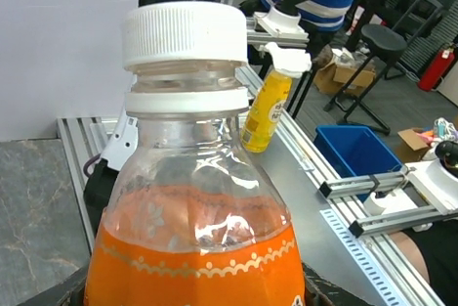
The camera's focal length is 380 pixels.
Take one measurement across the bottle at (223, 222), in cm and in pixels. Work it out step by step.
Real size ~ 4.7 cm
Opposite edges: (101, 222), (290, 222)
Size in the image = 290 - 101 = 189 px
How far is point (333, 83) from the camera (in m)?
2.961
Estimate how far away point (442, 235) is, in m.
0.872
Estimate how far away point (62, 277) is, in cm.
55.3
